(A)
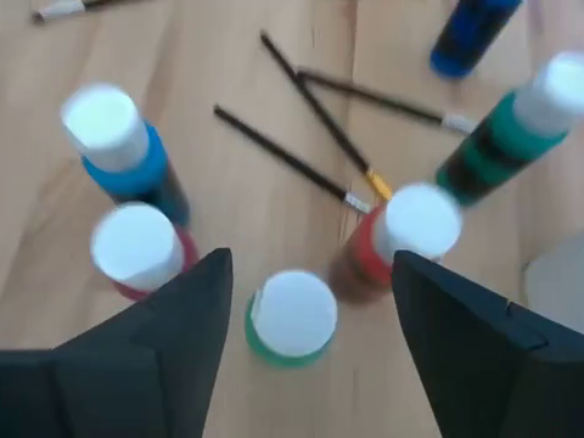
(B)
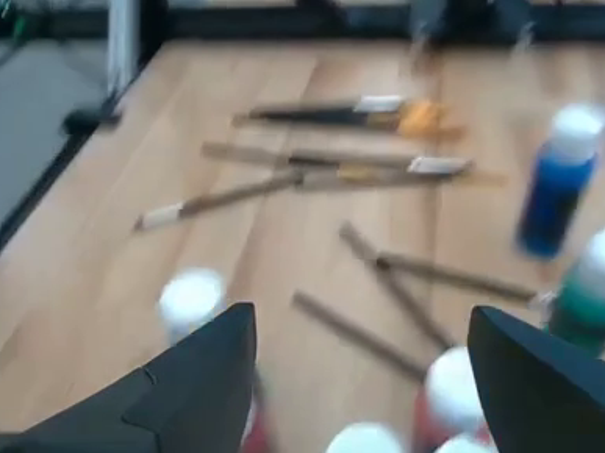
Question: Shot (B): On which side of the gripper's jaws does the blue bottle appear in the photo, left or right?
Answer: right

